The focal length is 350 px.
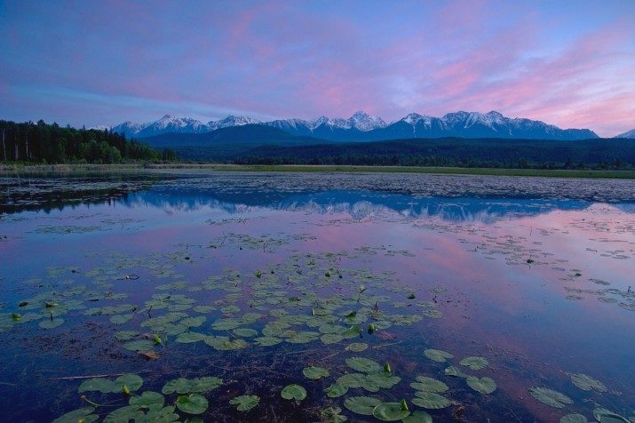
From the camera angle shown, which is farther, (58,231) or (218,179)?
(218,179)

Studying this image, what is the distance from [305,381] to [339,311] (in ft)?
7.68

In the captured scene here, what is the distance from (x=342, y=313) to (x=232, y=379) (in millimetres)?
2738

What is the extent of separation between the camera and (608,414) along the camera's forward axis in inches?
170

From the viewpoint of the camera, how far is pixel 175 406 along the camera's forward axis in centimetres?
423

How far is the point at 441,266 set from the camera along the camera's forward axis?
34.7 ft

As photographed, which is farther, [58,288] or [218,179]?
[218,179]

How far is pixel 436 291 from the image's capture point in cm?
840

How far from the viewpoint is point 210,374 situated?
16.3 ft

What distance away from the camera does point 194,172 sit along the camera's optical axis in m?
65.9

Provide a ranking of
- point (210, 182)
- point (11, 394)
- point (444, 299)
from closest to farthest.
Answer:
1. point (11, 394)
2. point (444, 299)
3. point (210, 182)

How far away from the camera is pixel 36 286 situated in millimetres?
8195

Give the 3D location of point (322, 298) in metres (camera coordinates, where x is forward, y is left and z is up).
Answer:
(7.79, -0.12, -1.90)

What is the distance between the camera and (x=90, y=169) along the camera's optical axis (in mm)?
72500

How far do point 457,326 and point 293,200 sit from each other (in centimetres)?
2001

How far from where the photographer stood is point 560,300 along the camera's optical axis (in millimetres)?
8086

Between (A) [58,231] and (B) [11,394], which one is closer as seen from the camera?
(B) [11,394]

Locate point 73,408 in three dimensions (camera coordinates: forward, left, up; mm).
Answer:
(4258, 2932, -2361)

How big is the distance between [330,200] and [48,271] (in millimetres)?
18880

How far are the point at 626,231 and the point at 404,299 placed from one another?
49.1 feet

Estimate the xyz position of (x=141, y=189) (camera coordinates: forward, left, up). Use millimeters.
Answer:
(31828, 15780, 1953)

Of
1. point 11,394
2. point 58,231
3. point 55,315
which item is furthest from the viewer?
point 58,231

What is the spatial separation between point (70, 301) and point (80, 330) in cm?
151
